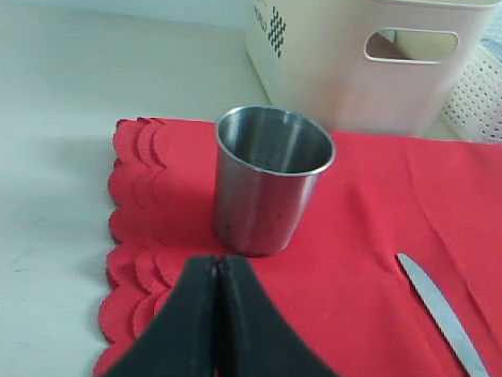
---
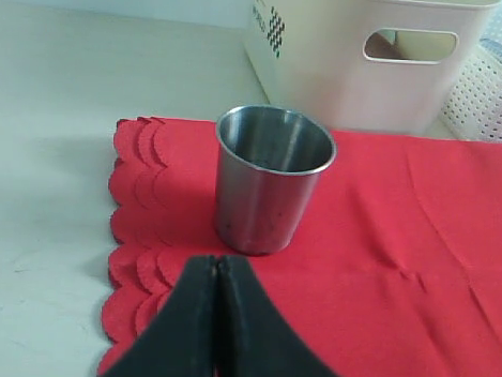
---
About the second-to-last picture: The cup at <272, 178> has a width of 6.2 cm.
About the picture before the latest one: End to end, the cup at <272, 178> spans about 9.6 cm.
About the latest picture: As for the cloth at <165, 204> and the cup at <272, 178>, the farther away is the cloth.
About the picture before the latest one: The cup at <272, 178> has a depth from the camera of 29.7 cm.
